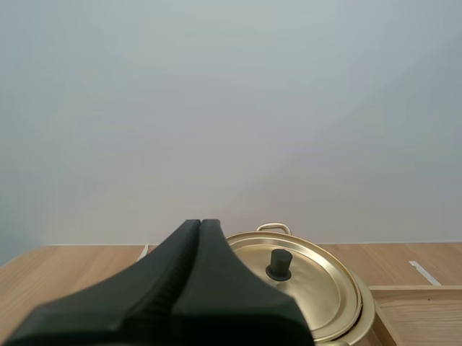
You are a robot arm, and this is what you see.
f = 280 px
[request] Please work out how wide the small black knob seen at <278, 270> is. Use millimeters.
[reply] 21mm
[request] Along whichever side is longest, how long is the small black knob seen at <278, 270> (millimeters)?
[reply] 32mm
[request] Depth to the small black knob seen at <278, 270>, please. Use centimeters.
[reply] 29.2cm
